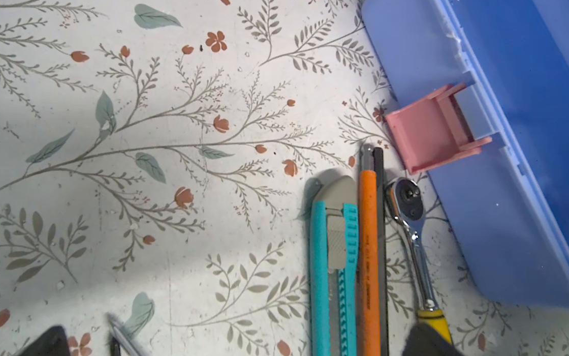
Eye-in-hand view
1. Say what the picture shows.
The picture shows a few hand tools lying next to a blue box on a floral-patterned surface, seen from a gripper's camera.
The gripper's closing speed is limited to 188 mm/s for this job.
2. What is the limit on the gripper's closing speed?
188 mm/s
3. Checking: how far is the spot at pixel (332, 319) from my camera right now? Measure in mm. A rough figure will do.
223mm
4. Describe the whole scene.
Several tools lie side by side on a white surface printed with leafy branches and small reddish flowers. They include a teal tool, an orange stick-like tool, a thin dark one and a ratchet. A blue box with a pink latch sits at the upper right, and dark gripper tips show along the bottom edge.
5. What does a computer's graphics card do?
It processes and produces the images shown on the display.
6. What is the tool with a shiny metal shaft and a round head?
A ratchet wrench
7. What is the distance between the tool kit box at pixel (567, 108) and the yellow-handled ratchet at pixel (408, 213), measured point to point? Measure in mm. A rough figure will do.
181mm
